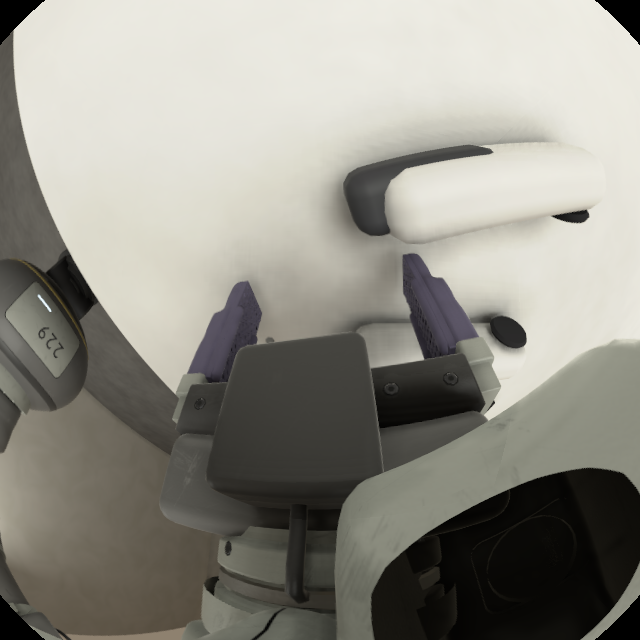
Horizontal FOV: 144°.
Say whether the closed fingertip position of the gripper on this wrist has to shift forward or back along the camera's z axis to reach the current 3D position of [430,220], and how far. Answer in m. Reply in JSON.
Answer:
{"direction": "back", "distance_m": 0.062}

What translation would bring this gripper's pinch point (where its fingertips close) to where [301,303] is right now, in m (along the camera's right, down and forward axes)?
(-0.018, 0.009, 0.034)

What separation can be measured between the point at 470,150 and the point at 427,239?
0.05 m

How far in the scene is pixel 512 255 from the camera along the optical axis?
0.15 meters

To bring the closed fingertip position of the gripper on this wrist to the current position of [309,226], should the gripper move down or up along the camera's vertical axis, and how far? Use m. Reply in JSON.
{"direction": "up", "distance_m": 0.036}

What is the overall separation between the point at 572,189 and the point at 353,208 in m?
0.12

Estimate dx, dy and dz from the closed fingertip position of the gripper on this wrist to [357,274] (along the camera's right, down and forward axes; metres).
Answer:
(0.022, -0.010, 0.017)

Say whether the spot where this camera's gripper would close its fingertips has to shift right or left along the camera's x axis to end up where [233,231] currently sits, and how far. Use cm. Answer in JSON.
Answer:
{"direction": "left", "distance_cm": 6.1}

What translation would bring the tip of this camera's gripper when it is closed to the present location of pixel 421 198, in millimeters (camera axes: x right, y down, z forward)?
(37, -28, -67)

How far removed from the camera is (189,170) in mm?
123

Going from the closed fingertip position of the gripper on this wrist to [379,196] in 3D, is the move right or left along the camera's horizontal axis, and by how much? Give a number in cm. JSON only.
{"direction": "right", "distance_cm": 2.1}

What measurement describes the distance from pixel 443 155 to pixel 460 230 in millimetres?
36

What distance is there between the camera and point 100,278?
171 mm

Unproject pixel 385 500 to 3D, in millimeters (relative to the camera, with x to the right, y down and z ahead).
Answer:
(6, 16, 18)

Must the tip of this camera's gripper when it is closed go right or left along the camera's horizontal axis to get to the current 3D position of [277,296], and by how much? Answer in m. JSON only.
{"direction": "left", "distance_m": 0.036}

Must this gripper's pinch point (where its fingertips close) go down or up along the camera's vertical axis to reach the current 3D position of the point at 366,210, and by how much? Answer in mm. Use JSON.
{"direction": "up", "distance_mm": 26}

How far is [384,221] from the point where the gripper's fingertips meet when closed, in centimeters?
6.1

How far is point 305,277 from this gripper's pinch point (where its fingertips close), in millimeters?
25

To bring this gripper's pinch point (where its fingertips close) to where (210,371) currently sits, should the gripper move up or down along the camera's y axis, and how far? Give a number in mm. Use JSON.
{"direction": "down", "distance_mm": 44}

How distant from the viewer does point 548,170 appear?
0.07 metres
